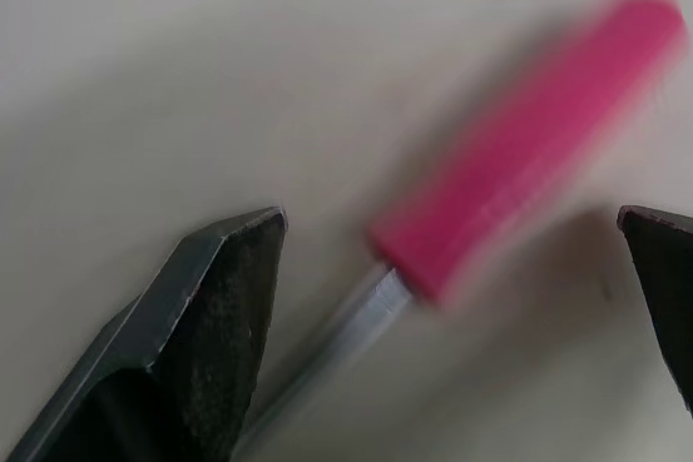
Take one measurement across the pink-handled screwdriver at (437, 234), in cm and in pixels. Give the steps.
True span ~ 12.5 cm
Endpoints: (246, 426), (671, 1)
Span in pixels = sqrt((671 - 246)**2 + (426 - 1)**2) = 601 px
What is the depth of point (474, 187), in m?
0.090
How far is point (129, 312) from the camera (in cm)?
6.2
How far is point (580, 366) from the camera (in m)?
0.090
